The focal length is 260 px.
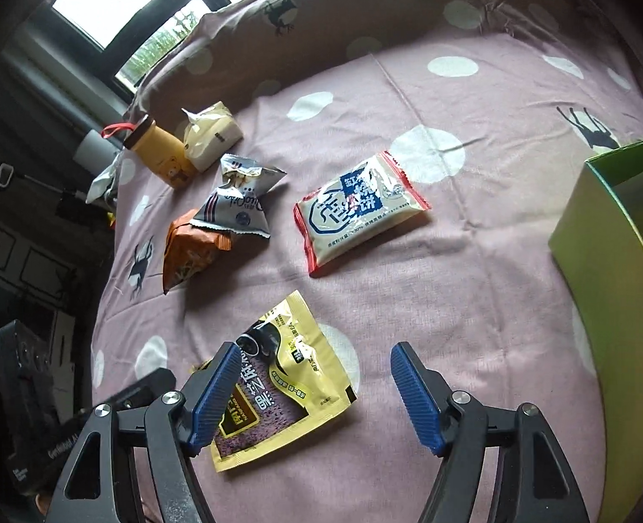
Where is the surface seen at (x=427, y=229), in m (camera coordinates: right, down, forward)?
(0.072, -0.022, 0.165)

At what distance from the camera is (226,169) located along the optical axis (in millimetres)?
237

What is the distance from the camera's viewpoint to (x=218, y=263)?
0.250m

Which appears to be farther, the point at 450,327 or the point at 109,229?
the point at 109,229

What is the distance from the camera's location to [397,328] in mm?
147

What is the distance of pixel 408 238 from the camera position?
16.9 cm

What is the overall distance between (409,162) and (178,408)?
0.223 m

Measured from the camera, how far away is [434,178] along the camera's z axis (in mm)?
181

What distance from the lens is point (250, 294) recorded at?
214 mm

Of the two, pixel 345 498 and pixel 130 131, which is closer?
pixel 345 498

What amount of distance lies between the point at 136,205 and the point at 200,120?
272 millimetres

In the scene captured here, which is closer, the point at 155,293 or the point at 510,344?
the point at 510,344

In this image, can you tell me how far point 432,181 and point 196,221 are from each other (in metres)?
0.210

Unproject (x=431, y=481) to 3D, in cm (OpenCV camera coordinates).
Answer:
(6.1, 11.8, 9.3)

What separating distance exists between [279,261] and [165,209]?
0.965 feet

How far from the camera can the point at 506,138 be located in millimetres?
165

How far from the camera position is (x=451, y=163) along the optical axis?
0.591 ft

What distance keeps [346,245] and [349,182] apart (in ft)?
0.189

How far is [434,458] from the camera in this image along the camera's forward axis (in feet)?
0.327

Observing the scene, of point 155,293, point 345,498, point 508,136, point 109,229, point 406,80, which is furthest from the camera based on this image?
point 109,229

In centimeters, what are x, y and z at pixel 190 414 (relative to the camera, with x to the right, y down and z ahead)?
(-4.2, 4.8, 6.4)

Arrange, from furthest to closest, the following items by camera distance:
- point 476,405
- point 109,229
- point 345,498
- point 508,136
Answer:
point 109,229, point 508,136, point 345,498, point 476,405

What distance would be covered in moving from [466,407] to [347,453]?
0.305 feet
